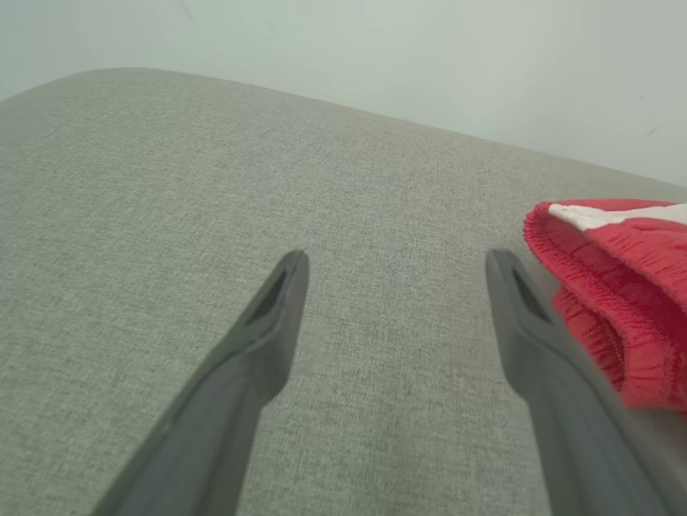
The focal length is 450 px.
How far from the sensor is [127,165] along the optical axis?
0.888 ft

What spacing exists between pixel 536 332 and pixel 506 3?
510 millimetres

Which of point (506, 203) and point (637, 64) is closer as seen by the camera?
point (506, 203)

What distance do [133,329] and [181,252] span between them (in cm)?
4.6

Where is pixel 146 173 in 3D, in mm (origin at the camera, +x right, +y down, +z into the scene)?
(-113, -49, 265)

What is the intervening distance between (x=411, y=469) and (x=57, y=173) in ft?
0.807

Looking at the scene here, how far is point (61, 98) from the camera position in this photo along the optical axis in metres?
0.340

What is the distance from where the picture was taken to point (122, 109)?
1.092 feet

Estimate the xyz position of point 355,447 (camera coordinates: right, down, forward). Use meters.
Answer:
(0.005, 0.068, 0.157)

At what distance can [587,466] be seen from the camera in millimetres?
58

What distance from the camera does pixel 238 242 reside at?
22.6 cm

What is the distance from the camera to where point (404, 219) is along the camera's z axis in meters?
0.253

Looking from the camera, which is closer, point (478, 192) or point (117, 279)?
point (117, 279)

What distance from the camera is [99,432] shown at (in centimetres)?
15.5

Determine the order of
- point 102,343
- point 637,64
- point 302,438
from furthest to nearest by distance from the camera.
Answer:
1. point 637,64
2. point 102,343
3. point 302,438

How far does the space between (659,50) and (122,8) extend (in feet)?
2.084

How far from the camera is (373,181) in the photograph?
0.926 ft

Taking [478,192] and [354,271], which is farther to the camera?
[478,192]

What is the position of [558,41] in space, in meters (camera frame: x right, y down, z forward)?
(0.248, -0.250, 0.472)

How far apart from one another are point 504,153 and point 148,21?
1.514 feet

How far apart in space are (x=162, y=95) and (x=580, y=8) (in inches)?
17.37

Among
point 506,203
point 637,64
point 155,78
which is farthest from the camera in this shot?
point 637,64

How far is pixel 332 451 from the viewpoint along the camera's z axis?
15.5 cm
